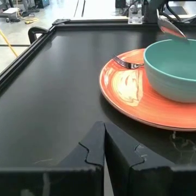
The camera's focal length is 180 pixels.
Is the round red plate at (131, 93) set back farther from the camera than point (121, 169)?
yes
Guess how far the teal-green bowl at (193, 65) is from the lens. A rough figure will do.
about 35 cm
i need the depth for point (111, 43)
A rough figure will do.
about 55 cm
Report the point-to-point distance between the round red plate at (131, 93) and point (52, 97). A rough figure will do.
about 16 cm
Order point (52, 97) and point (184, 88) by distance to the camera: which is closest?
point (184, 88)
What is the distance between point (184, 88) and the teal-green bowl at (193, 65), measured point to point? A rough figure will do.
about 11 cm
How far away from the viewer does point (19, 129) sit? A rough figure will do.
about 30 cm
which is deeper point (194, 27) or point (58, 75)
point (194, 27)
